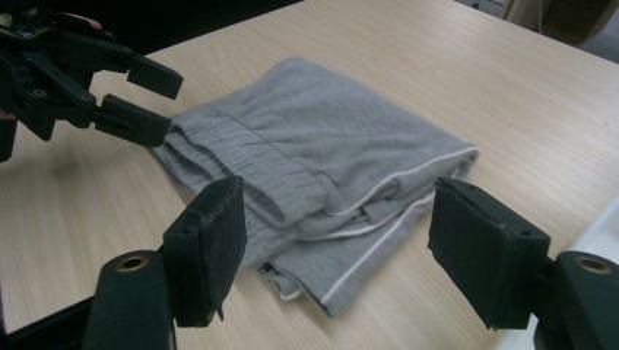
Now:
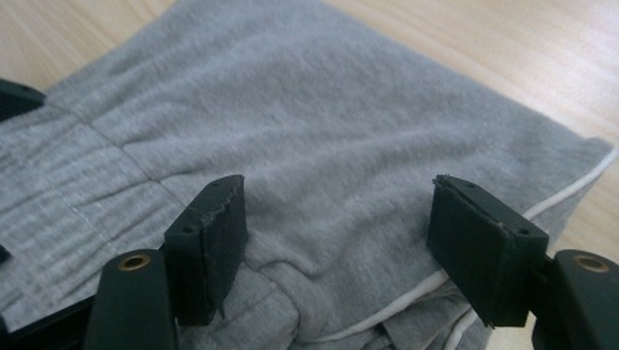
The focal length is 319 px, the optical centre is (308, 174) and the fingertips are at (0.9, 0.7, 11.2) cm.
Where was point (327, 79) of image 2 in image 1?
[347, 111]
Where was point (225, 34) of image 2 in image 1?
[298, 88]
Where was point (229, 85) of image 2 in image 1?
[302, 109]
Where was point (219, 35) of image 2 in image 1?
[294, 88]
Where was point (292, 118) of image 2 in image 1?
[329, 127]
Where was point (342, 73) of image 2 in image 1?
[355, 109]
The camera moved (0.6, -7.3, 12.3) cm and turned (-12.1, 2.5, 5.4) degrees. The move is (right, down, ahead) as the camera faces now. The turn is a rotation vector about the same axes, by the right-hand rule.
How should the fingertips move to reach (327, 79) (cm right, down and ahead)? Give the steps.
In image 1: (347, 111)
Lens distortion: small
Corrected for the turn = (347, 111) rotated by (12.1, -2.5, -5.4) degrees = (325, 34)
Parallax in y = 34 − 79 = -45 px
Pixels from centre = 34 − 174 = -140 px
Depth = (focal length × move down − pixels from centre × move ahead) ÷ parallax = (319 × (-7.3) − (-140) × 12.3) ÷ (-45) = (-2328.7 − (-1722)) ÷ (-45) = -606.7 ÷ (-45) = 13.5 cm
Right of the camera = (x − centre x) × depth ÷ focal length = (327 − 308) × 13.5 ÷ 319 = 0.8 cm
Down from the camera = (y − centre y) × depth ÷ focal length = (79 − 174) × 13.5 ÷ 319 = -4.0 cm
Offset = (right, down, depth) − fingertips = (0.8, -4.0, 13.5) − (0.9, 0.7, 11.2) = (-0.1, -4.7, 2.3) cm
Between the fingers? no
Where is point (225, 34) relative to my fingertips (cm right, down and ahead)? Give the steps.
In image 1: (298, 88)
Lens distortion: small
Corrected for the turn = (298, 88) rotated by (12.1, -2.5, -5.4) degrees = (270, 12)
Parallax in x = 270 − 225 = 45 px
Pixels from centre = 270 − 308 = -38 px
Depth = (focal length × move right − pixels from centre × move ahead) ÷ parallax = (319 × 0.6 − (-38) × 12.3) ÷ 45 = (191.4 − (-467.4)) ÷ 45 = 658.8 ÷ 45 = 14.6 cm
Right of the camera = (x − centre x) × depth ÷ focal length = (225 − 308) × 14.6 ÷ 319 = -3.8 cm
Down from the camera = (y − centre y) × depth ÷ focal length = (34 − 174) × 14.6 ÷ 319 = -6.4 cm
Offset = (right, down, depth) − fingertips = (-3.8, -6.4, 14.6) − (0.9, 0.7, 11.2) = (-4.7, -7.1, 3.4) cm
Between the fingers? no
